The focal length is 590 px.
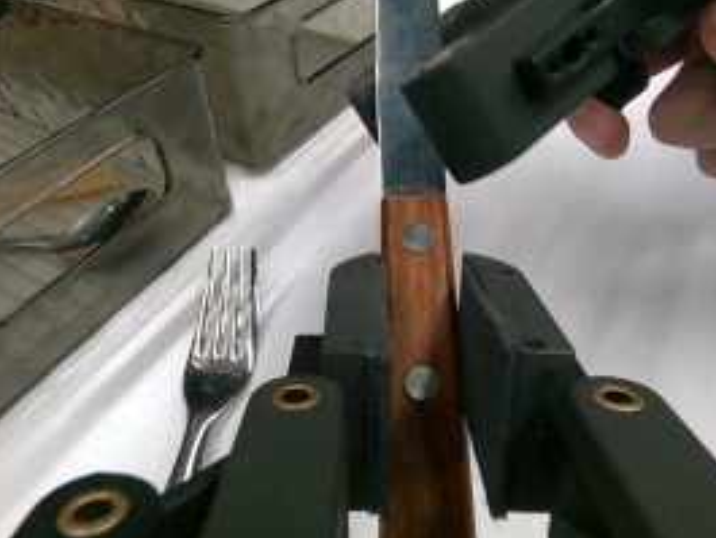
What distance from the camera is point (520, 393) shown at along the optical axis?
0.065m

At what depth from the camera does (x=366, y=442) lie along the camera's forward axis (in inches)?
2.84

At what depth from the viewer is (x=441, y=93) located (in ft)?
0.352

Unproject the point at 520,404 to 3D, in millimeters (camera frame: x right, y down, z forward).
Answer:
(18, 15, 65)

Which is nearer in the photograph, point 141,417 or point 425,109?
point 425,109

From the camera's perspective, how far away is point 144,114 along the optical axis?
20.5cm

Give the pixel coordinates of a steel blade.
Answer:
[412, 66]

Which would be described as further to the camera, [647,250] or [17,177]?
[647,250]

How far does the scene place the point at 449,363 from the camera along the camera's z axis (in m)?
0.089

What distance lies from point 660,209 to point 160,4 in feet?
0.795

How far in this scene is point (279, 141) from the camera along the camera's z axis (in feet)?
0.950

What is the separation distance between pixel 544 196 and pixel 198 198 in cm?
16.0

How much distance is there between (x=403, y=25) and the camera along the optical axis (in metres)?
0.132

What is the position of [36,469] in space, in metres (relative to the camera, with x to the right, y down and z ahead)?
(-0.102, 0.063, 0.187)

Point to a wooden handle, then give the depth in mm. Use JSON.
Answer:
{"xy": [420, 350], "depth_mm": 92}

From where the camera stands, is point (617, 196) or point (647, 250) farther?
point (617, 196)

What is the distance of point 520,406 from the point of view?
65 mm

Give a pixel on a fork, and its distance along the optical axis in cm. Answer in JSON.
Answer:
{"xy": [220, 336], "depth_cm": 22.2}

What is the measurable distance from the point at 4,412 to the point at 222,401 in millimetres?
73

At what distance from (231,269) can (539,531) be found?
15.2 centimetres
